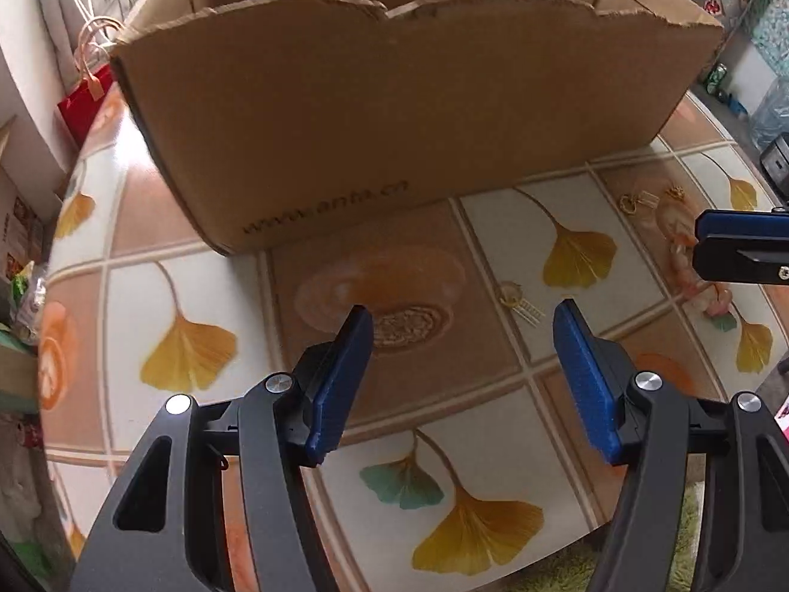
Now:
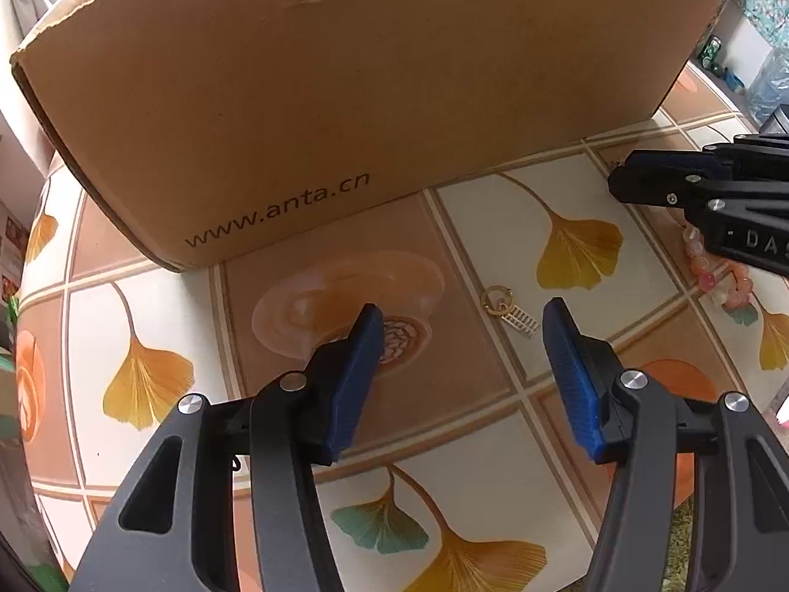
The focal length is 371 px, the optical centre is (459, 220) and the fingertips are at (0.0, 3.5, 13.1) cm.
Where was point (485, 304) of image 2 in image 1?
[499, 296]
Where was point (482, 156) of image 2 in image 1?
[501, 172]
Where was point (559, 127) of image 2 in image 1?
[568, 151]
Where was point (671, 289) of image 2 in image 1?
[657, 295]
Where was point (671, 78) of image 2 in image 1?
[669, 110]
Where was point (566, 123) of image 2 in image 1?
[574, 147]
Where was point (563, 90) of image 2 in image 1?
[574, 119]
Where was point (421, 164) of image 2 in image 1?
[450, 176]
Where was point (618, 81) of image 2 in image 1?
[620, 113]
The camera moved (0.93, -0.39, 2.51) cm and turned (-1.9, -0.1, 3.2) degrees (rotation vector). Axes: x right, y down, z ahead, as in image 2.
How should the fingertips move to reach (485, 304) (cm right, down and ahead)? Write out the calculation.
In image 1: (499, 296)
Lens distortion: small
Corrected for the turn = (499, 296) rotated by (1.9, 0.1, -3.2) degrees = (503, 281)
Parallax in y = 281 − 304 = -23 px
Pixels from centre = 281 − 220 = 61 px
Depth = (focal length × move down − pixels from centre × move ahead) ÷ parallax = (371 × (-0.39) − 61 × 2.51) ÷ (-23) = (-144.69 − 153.11) ÷ (-23) = -297.8 ÷ (-23) = 12.9 cm
Right of the camera = (x − centre x) × depth ÷ focal length = (485 − 459) × 12.9 ÷ 371 = 0.9 cm
Down from the camera = (y − centre y) × depth ÷ focal length = (304 − 220) × 12.9 ÷ 371 = 2.9 cm
From the fingertips = (right, down, depth) − fingertips = (0.9, 2.9, 12.9) − (0.0, 3.5, 13.1) = (0.9, -0.6, -0.2) cm
Between the fingers? yes
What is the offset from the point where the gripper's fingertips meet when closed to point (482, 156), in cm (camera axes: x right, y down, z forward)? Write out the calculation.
In image 1: (501, 172)
Lens distortion: small
Corrected for the turn = (501, 172) rotated by (1.9, 0.1, -3.2) degrees = (499, 157)
Parallax in x = 499 − 482 = 17 px
Pixels from centre = 499 − 459 = 40 px
Depth = (focal length × move right − pixels from centre × move ahead) ÷ parallax = (371 × 0.93 − 40 × 2.51) ÷ 17 = (345.03 − 100.4) ÷ 17 = 244.63 ÷ 17 = 14.4 cm
Right of the camera = (x − centre x) × depth ÷ focal length = (482 − 459) × 14.4 ÷ 371 = 0.9 cm
Down from the camera = (y − centre y) × depth ÷ focal length = (156 − 220) × 14.4 ÷ 371 = -2.5 cm
From the fingertips = (right, down, depth) − fingertips = (0.9, -2.5, 14.4) − (0.0, 3.5, 13.1) = (0.9, -6.0, 1.3) cm
Between the fingers? no
